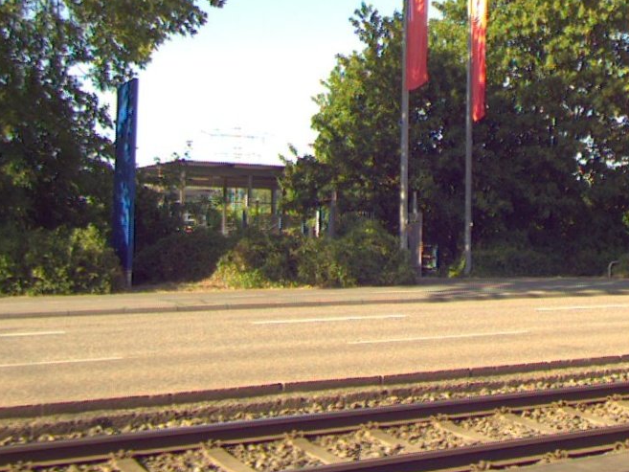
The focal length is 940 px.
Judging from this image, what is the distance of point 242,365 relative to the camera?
10.4m

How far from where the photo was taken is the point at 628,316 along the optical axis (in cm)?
1573

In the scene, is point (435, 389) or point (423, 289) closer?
point (435, 389)

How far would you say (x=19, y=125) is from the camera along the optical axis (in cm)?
2222

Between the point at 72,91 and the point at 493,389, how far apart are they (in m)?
19.1

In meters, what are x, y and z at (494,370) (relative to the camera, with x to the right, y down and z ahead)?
(1.80, 1.28, 9.34)

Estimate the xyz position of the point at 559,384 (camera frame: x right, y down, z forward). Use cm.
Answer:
(247, 143, 934)

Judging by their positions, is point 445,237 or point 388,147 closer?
point 388,147

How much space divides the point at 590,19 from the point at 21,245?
2052 cm

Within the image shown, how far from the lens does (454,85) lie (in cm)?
3208

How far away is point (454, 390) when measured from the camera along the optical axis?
8934mm

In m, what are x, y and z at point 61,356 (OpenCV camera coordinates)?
(-2.96, 1.37, 11.48)

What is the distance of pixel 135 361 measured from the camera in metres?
10.7

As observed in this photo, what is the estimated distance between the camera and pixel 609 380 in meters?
8.67

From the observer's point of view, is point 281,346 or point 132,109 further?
point 132,109

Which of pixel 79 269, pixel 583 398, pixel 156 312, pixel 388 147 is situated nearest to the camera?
pixel 583 398

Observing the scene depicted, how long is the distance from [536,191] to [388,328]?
63.1 feet

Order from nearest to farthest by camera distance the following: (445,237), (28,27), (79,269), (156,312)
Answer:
(156,312)
(79,269)
(28,27)
(445,237)

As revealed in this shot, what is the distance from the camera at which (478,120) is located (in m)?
34.7

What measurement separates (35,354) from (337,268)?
41.2 feet

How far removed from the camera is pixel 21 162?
24.3 m

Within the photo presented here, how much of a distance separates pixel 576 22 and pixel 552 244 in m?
7.74

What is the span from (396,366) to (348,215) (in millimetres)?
19918
